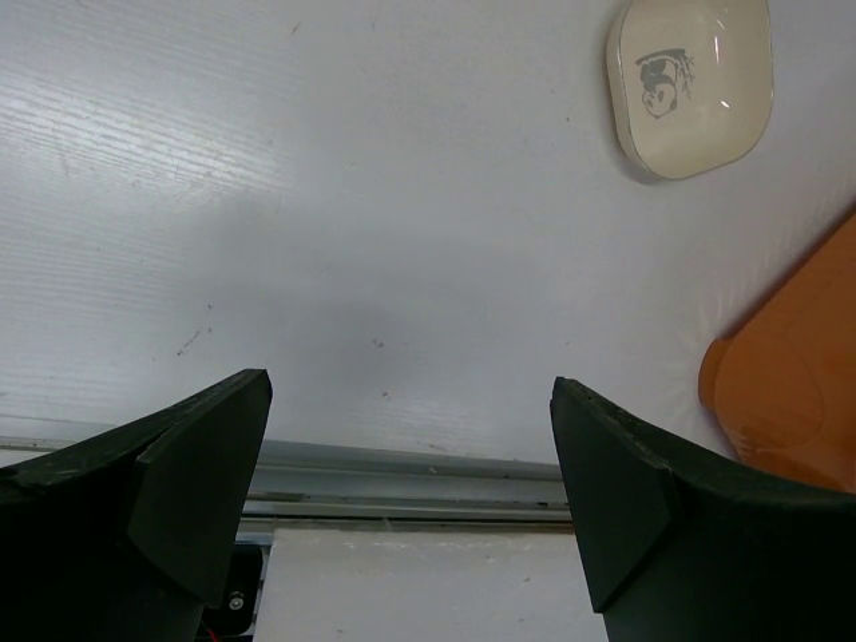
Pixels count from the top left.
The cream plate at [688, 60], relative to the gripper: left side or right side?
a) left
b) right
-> b
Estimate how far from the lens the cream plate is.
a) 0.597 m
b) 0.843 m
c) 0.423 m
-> c
